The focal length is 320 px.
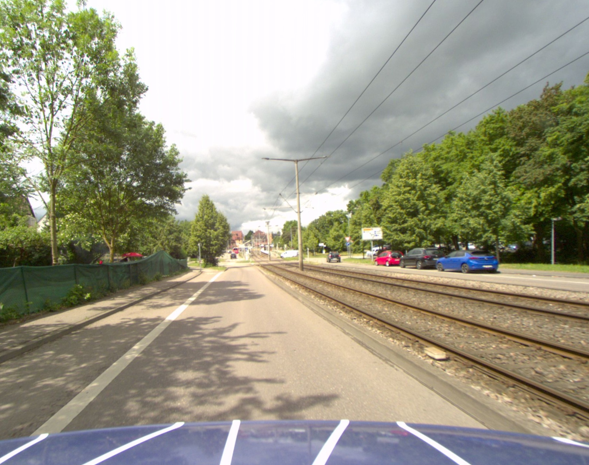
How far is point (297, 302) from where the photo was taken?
11.4m

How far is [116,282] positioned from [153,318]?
6343 mm

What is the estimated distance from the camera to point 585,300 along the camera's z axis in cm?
1025

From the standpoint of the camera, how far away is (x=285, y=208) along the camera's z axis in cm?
3025

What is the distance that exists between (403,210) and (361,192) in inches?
1303

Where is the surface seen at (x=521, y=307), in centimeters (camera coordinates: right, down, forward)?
(623, 217, 1021)

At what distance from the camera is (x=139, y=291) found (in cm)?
1428

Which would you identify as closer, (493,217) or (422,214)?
(493,217)

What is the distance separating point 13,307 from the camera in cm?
677

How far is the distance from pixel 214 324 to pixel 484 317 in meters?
6.65

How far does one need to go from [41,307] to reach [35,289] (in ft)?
1.70

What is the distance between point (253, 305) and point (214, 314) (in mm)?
2178

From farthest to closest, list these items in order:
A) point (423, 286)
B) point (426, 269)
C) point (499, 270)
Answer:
point (426, 269) > point (499, 270) > point (423, 286)

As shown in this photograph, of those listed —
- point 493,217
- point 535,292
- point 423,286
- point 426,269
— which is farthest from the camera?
point 426,269

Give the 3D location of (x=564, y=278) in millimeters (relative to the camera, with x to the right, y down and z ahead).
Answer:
(12455, 2330, 17666)

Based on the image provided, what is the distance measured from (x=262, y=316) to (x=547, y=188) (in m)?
27.1

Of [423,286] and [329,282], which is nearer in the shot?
[423,286]

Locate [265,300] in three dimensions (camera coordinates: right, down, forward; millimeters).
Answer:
(-1203, 2610, 12074)

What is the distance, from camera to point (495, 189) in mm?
26113

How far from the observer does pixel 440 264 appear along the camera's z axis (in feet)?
78.6

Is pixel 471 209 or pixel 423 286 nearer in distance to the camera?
pixel 423 286

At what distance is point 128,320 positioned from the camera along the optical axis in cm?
819

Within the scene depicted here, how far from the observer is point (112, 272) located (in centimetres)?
1293
